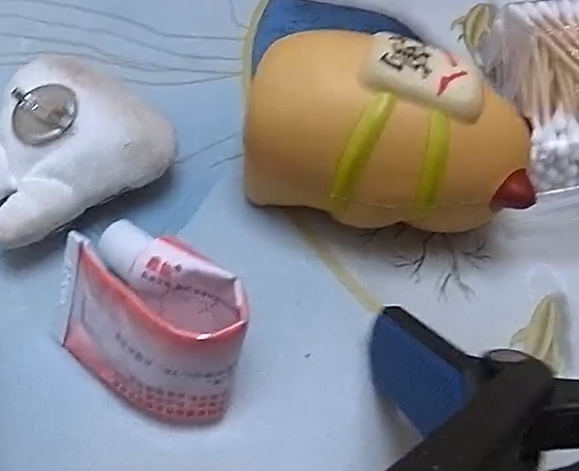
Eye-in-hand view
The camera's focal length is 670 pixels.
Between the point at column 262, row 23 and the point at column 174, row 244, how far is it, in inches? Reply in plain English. Going straight from the point at column 174, row 244 to the point at column 262, row 23 covers 4.4 in.
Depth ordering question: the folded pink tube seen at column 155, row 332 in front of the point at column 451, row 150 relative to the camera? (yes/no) Yes
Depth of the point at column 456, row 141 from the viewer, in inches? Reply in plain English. The depth of the point at column 456, row 141 is 6.1 in.
